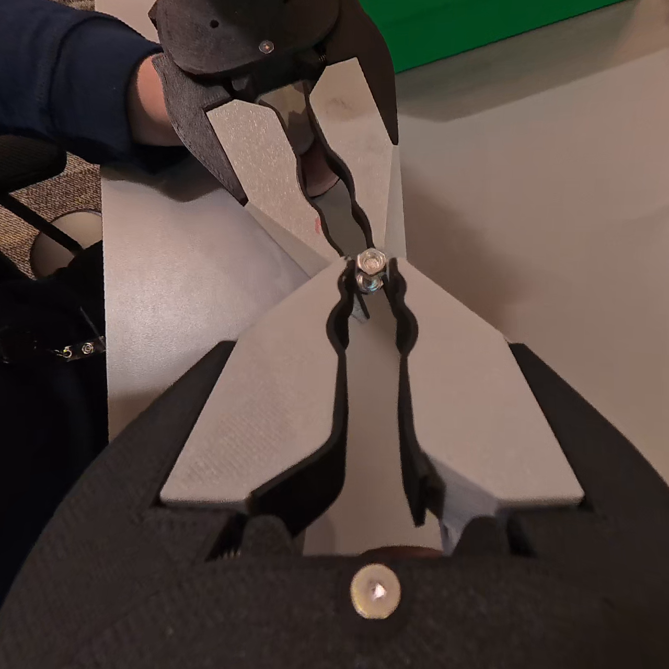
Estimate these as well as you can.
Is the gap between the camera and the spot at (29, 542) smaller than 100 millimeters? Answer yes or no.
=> No.
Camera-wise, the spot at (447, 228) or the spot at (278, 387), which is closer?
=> spot at (278, 387)
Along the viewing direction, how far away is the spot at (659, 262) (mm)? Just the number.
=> 262
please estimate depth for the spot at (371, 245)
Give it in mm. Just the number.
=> 157
